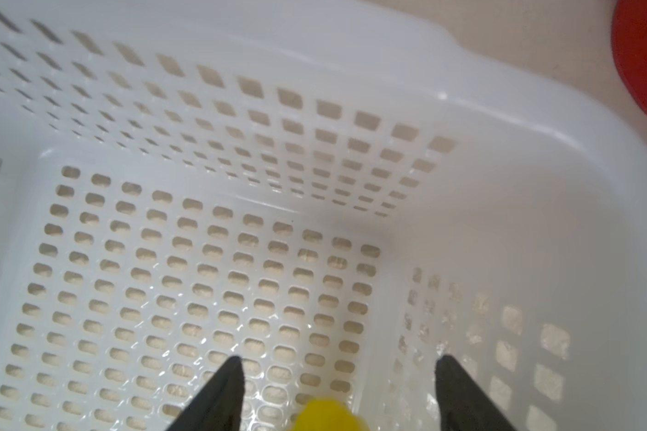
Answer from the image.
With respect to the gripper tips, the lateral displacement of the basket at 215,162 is six centimetres to the left.
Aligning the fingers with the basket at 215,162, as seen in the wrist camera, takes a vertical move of four centimetres up.
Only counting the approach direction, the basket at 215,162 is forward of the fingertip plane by eight centimetres.
